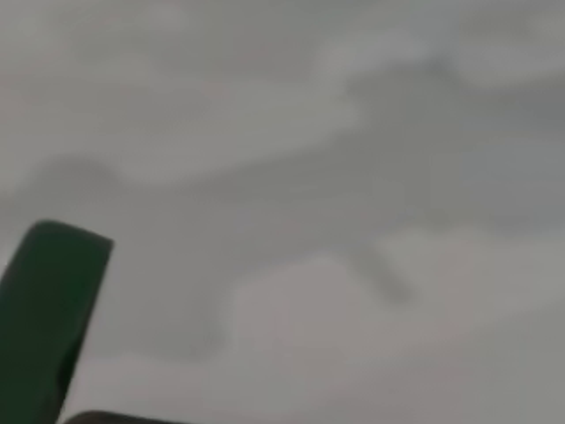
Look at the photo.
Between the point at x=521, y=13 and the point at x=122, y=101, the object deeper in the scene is the point at x=521, y=13.
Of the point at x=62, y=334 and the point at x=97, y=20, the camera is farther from the point at x=97, y=20.
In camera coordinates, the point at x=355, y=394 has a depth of 11.2 inches.
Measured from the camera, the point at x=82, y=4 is 16.6 inches away.
